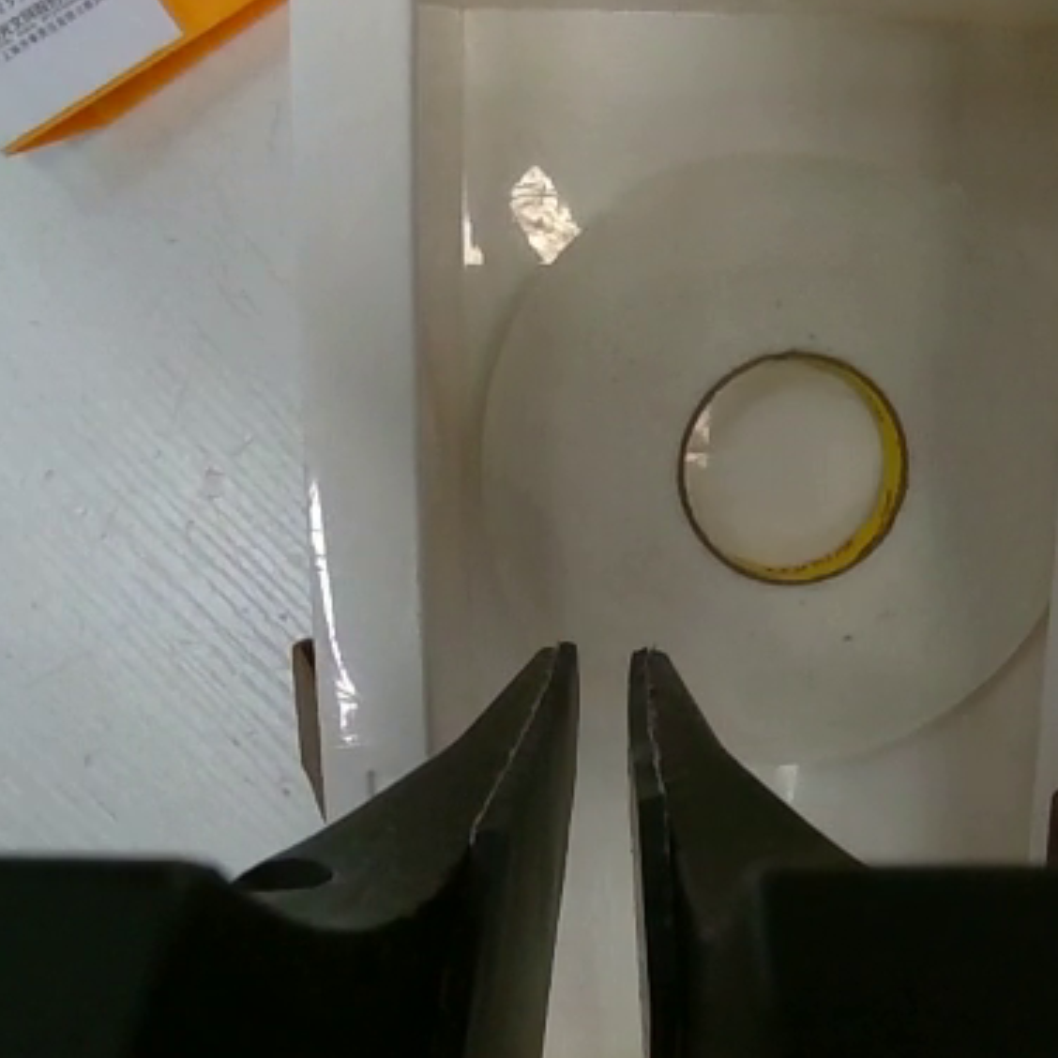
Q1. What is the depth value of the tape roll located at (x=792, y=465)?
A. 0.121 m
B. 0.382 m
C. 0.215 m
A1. C

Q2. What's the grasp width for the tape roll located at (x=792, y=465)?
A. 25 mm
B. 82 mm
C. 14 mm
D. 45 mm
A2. D

